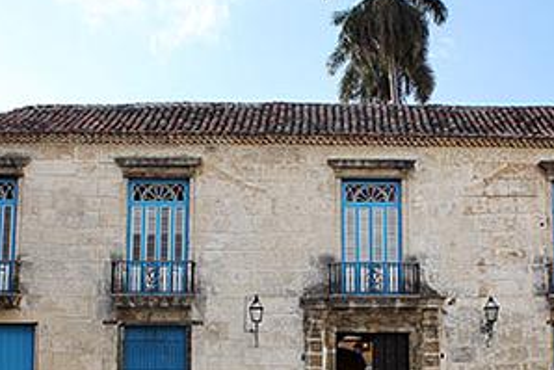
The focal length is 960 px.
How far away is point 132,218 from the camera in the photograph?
2057cm

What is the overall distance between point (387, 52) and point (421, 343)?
14.5 metres

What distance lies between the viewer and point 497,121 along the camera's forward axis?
21.7 m

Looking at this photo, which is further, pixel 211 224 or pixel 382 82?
pixel 382 82

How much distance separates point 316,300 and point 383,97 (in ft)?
48.7

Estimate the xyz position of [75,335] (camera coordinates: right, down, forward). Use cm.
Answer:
(-413, 310, 1994)

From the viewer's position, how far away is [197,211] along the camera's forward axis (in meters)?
20.4

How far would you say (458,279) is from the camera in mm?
19993

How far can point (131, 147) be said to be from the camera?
68.1 ft

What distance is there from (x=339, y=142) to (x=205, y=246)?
11.7ft

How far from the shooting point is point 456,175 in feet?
67.1

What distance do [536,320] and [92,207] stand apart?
9.60m

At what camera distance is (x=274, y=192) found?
20425 millimetres

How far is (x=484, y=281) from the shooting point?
19938mm

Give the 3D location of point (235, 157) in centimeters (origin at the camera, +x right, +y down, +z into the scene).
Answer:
(-88, -58, 2063)

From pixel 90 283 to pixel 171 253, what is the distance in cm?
178

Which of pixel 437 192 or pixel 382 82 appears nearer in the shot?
pixel 437 192

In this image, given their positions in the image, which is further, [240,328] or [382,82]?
[382,82]

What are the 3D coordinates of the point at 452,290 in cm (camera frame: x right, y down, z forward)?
(368, 221, 1994)

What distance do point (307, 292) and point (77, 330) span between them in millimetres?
4793

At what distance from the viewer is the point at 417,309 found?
64.7ft
